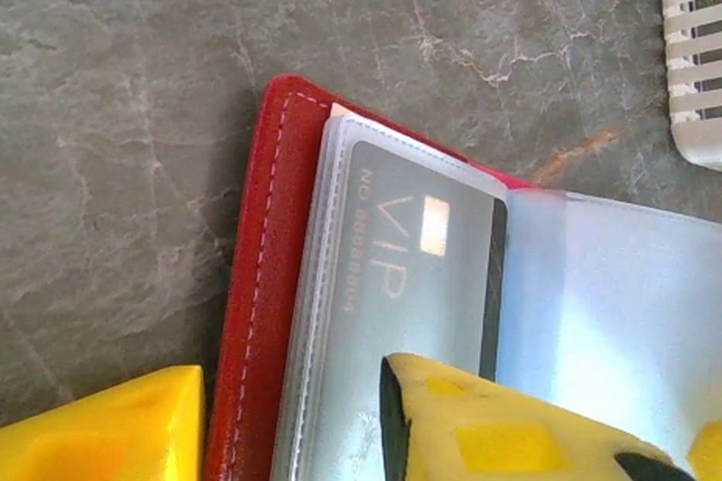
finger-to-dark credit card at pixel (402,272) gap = 3.0 cm.
